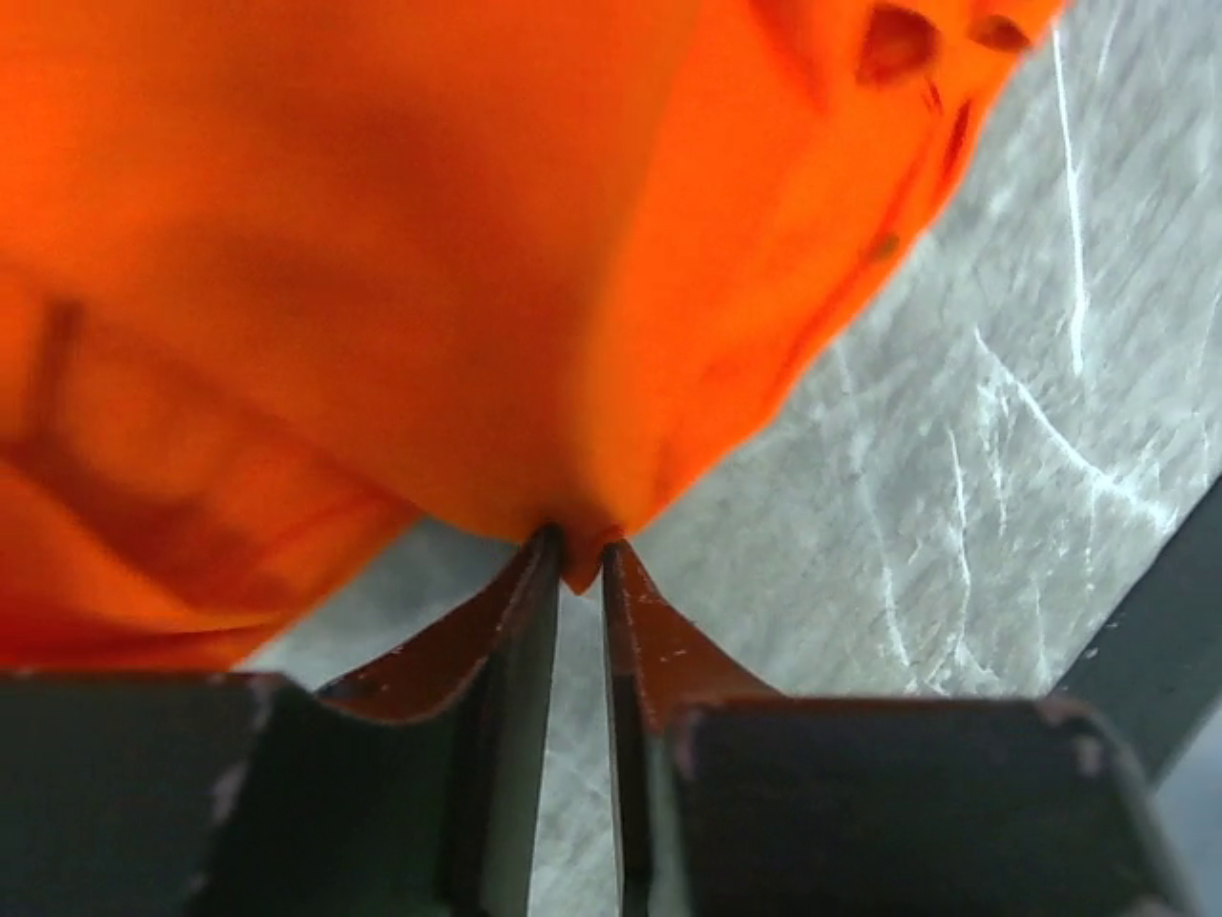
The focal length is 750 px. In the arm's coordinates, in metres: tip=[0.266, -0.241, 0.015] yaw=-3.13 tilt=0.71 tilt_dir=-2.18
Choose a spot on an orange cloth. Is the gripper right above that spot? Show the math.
Orange cloth: pixel (350, 266)
Spot straight below the gripper: (576, 549)
Gap right in the picture ≈ -0.038 m
Gap up in the picture ≈ 0.056 m
Picture right, in the arm's axes = (cos(yaw), sin(yaw)) = (cos(-3.13), sin(-3.13)) = (-1.000, -0.012)
Picture up, in the arm's axes = (-sin(yaw), cos(yaw)) = (0.012, -1.000)
Move = gap right × picture right + gap up × picture up = -0.038 × (-1.000, -0.012) + 0.056 × (0.012, -1.000) = (0.039, -0.056) m
Goal = tip + move = (0.266, -0.241) + (0.039, -0.056) = (0.305, -0.297) m
Distance to move = √(0.039² + (-0.056)²) = 0.068 m
Lined up (within 0.02 m)? 0.068 ≥ 0.02, so no
